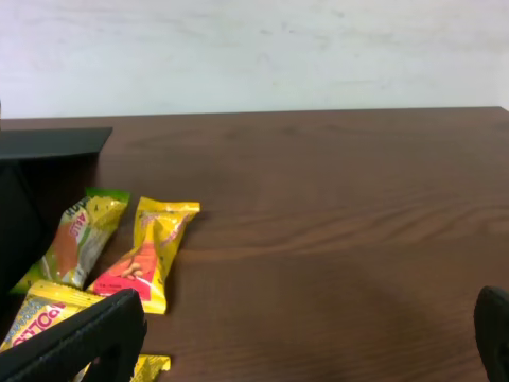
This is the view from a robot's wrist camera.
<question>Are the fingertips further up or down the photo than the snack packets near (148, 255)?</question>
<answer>down</answer>
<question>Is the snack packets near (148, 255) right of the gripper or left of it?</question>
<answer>left</answer>
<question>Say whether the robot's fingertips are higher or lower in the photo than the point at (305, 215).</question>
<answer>lower</answer>
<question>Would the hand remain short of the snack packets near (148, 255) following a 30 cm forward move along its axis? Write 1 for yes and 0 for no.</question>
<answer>0</answer>
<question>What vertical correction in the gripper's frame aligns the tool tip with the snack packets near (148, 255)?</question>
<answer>9.4 cm down</answer>
